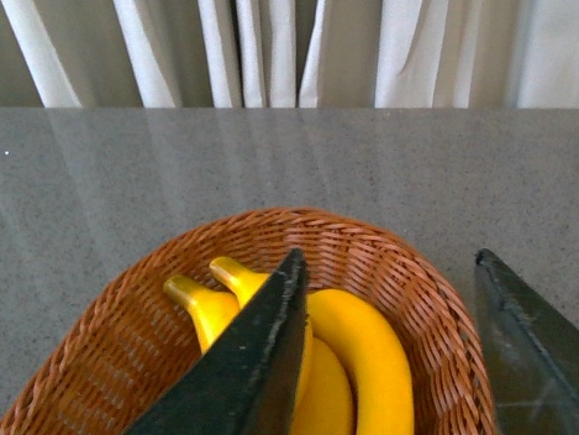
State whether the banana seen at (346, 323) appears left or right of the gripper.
left
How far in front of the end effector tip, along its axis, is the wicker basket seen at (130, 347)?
13.0 cm
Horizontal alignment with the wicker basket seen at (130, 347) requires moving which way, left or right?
left
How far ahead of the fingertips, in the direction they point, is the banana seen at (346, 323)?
13.8 cm
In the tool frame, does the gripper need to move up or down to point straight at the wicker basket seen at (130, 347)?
down
